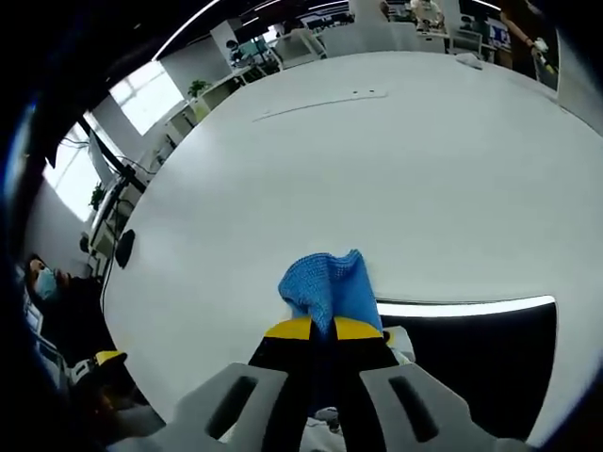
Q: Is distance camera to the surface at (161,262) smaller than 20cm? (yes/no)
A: no
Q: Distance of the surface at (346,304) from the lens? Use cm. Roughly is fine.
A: ~11cm
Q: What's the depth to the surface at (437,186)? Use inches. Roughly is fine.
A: ~6in
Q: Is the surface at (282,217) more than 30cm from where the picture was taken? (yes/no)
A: no
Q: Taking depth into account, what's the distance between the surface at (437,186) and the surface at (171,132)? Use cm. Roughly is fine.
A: ~519cm
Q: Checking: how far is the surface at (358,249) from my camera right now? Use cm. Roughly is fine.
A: ~15cm
